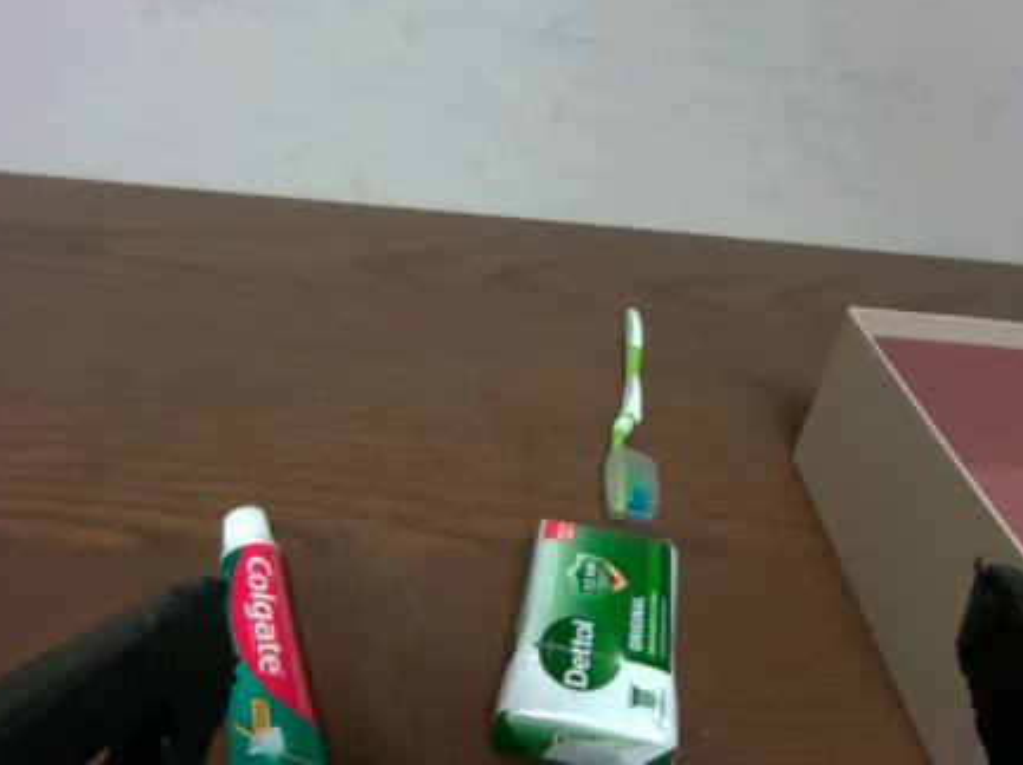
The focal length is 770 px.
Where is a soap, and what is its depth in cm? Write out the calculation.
Pixel: (589, 681)
Edge pixels: (515, 633), (675, 664)
Apparent span = sqrt((675 - 515)^2 + (664 - 633)^2) = 163 px
Physical span: about 5.4 cm
Depth = focal length * physical span / apparent span = 770 * 5.4 / 163 = 25.5 cm
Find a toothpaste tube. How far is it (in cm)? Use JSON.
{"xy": [275, 733], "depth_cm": 22.8}
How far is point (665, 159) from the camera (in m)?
0.606
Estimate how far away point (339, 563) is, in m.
0.305
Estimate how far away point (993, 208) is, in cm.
65.8
